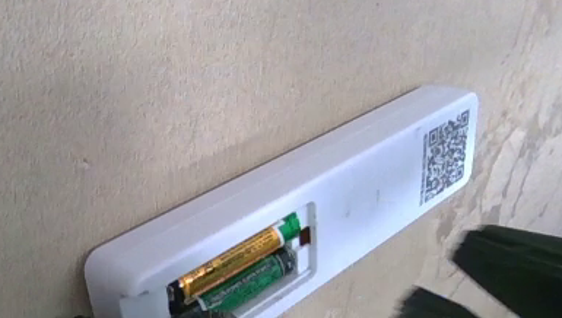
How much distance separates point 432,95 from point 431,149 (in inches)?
0.77

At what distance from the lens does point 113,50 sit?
5.38 inches

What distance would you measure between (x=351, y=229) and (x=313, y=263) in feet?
0.055

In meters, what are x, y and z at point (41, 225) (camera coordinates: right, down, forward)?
(-0.053, 0.014, 0.131)

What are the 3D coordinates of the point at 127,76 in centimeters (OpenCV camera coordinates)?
(-3.5, -1.9, 14.1)

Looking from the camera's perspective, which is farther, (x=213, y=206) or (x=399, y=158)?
(x=399, y=158)

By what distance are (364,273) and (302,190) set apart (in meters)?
0.086

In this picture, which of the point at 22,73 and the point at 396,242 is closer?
the point at 22,73

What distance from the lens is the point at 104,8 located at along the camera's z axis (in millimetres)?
133

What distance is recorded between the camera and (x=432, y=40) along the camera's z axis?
23.7 cm

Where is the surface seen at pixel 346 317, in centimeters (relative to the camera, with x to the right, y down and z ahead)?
(2.5, 6.1, 24.1)

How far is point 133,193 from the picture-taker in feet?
0.490

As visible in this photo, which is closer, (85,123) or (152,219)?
(85,123)

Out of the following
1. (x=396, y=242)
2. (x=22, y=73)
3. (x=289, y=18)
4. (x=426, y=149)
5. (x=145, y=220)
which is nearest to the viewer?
(x=22, y=73)

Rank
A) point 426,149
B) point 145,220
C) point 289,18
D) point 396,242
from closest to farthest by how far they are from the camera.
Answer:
point 145,220 < point 289,18 < point 426,149 < point 396,242

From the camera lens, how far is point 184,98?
155 millimetres

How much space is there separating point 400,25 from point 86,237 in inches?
5.11

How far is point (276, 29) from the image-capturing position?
17.5cm

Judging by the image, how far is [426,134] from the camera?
206 millimetres

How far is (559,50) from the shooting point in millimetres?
328

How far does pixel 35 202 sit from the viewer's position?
0.129 m

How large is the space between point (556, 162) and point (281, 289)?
0.252m
